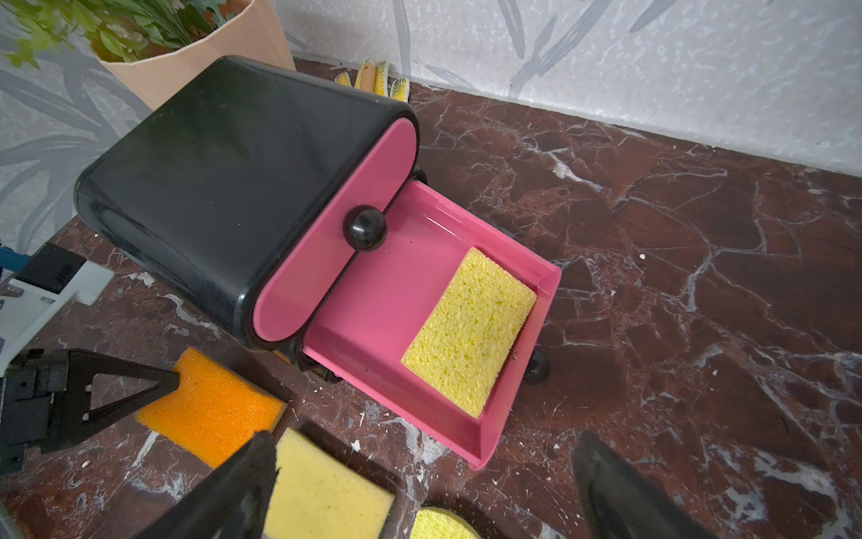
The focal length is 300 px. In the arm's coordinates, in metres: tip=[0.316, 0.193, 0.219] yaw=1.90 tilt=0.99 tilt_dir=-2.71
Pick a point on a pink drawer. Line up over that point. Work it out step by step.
Pink drawer: at (387, 299)
Where the gripper would land: (451, 452)
Gap right in the picture ~ -0.055 m
Gap up in the picture ~ 0.114 m
Picture right, in the arm's axes = (cos(yaw), sin(yaw)) = (cos(1.90), sin(1.90)) = (-0.323, 0.946)
Picture up, in the arm's axes = (-sin(yaw), cos(yaw)) = (-0.946, -0.323)
Move = gap right * picture right + gap up * picture up = -0.055 * (-0.323, 0.946) + 0.114 * (-0.946, -0.323) = (-0.090, -0.089) m
Goal = tip + move = (0.316, 0.193) + (-0.090, -0.089) = (0.226, 0.104) m
Length of the move = sqrt((-0.090)**2 + (-0.089)**2) = 0.127 m
Lined up already (within 0.02 m)? 0.127 >= 0.02, so no
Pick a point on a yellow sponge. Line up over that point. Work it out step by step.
Yellow sponge: at (469, 330)
Where the gripper would land: (451, 452)
Gap right in the picture ~ 0.018 m
Gap up in the picture ~ 0.088 m
Picture right, in the arm's axes = (cos(yaw), sin(yaw)) = (cos(1.90), sin(1.90)) = (-0.323, 0.946)
Picture up, in the arm's axes = (-sin(yaw), cos(yaw)) = (-0.946, -0.323)
Move = gap right * picture right + gap up * picture up = 0.018 * (-0.323, 0.946) + 0.088 * (-0.946, -0.323) = (-0.089, -0.011) m
Goal = tip + move = (0.316, 0.193) + (-0.089, -0.011) = (0.227, 0.182) m
Length of the move = sqrt((-0.089)**2 + (-0.011)**2) = 0.090 m
Lined up already (within 0.02 m)? 0.090 >= 0.02, so no
